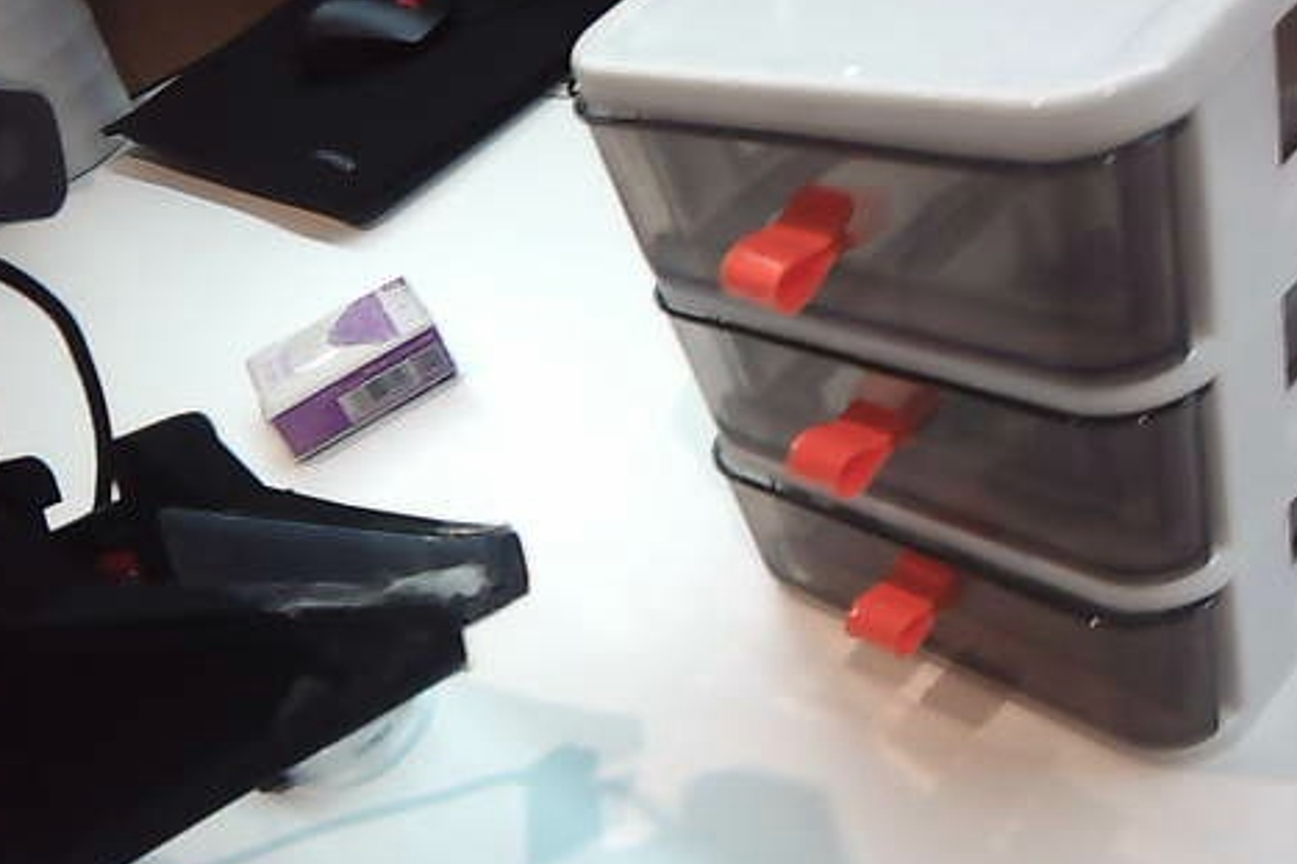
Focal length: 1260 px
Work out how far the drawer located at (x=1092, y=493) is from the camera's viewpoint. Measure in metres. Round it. Its depth is about 0.24 m.
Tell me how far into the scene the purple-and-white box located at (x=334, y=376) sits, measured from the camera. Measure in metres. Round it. The camera is 0.49 m from the purple-and-white box located at (x=334, y=376).
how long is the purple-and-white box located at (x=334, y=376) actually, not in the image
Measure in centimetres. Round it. I make the purple-and-white box located at (x=334, y=376) about 7 cm.
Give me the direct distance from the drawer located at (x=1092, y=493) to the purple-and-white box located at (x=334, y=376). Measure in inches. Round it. ~13 in
